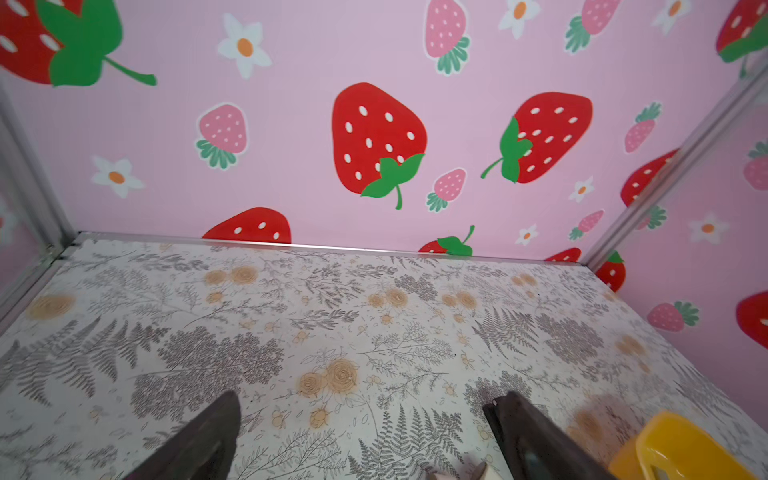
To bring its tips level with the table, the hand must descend 9.6 inches.
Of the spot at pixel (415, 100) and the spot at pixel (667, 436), the spot at pixel (415, 100) is higher.
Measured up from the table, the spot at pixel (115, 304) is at 0.0 inches.
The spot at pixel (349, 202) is 3.3 inches above the table.
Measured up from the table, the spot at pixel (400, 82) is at 11.3 inches.
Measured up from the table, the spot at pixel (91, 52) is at 9.4 inches.
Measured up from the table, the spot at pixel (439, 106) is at 10.6 inches.
